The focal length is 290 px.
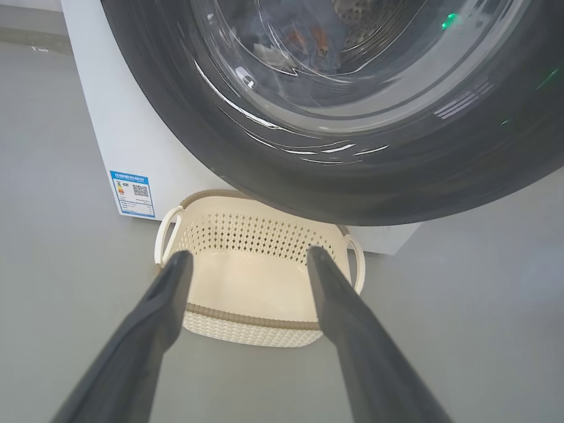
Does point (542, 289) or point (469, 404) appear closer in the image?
point (469, 404)

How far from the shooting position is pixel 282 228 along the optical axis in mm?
503

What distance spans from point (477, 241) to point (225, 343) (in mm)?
621

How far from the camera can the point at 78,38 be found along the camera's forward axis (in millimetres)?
293

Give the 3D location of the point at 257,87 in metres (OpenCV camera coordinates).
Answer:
(-0.031, -0.156, 0.356)

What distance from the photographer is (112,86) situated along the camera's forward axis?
333mm

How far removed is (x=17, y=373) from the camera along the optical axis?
33.0 cm

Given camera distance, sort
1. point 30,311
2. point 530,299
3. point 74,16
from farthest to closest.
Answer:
point 530,299 → point 30,311 → point 74,16

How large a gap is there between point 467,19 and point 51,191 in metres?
0.717

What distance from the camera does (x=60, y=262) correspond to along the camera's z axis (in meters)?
0.443

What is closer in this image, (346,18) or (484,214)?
(346,18)

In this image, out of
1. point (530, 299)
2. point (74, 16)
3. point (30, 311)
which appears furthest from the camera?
point (530, 299)

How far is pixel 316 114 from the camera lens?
369mm

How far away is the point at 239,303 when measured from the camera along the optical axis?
1.546ft

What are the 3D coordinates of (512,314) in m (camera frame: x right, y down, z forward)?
(0.440, 0.197, 0.575)

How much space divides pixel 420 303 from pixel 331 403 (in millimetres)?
254

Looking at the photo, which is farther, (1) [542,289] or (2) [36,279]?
(1) [542,289]

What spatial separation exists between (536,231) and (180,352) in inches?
35.65

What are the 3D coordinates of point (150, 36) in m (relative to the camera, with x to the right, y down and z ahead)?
(-0.133, -0.178, 0.273)

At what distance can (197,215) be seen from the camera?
45.6 cm

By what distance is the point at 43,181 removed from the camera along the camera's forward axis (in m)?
0.543

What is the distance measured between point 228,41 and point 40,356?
0.480 meters

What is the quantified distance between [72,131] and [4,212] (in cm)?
26.6
